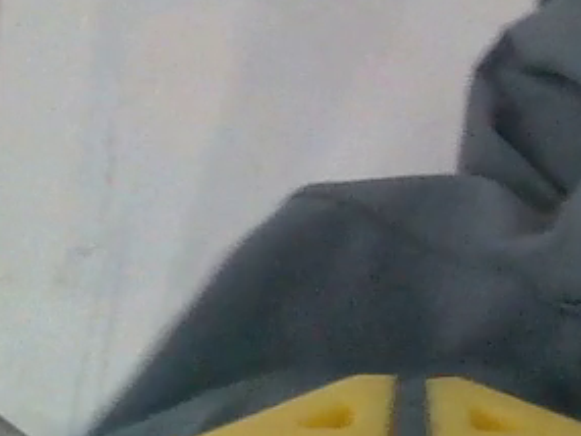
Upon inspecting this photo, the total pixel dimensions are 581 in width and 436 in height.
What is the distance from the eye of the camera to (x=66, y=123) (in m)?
0.582

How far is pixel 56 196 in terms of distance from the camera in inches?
23.23

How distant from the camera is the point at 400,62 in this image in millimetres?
356

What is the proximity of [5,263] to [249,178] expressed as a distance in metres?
0.293

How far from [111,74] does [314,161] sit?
20.3cm

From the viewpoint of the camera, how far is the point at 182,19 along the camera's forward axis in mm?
479

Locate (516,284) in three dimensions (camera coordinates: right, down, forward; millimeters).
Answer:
(53, 16, 185)

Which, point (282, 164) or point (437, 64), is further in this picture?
point (282, 164)

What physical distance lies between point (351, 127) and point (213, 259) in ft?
0.405

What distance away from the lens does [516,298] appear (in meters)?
0.184

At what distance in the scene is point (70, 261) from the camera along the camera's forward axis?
1.883ft

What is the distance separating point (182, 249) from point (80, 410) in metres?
0.154

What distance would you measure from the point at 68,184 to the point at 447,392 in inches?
20.53

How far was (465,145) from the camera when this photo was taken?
0.964 feet

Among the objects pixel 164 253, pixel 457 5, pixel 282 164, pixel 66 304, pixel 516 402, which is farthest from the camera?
pixel 66 304

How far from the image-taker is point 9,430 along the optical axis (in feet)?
2.112

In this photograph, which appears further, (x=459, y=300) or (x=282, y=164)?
(x=282, y=164)

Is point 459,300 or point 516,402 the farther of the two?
point 459,300

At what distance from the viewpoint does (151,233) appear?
501mm

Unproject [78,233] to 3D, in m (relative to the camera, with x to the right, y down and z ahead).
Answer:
(-0.141, 0.009, 0.567)

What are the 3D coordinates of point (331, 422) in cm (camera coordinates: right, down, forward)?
(0.4, 2.0, 8.3)

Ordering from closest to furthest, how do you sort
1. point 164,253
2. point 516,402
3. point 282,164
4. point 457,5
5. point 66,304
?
point 516,402 < point 457,5 < point 282,164 < point 164,253 < point 66,304

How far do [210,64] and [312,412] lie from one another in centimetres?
39.3
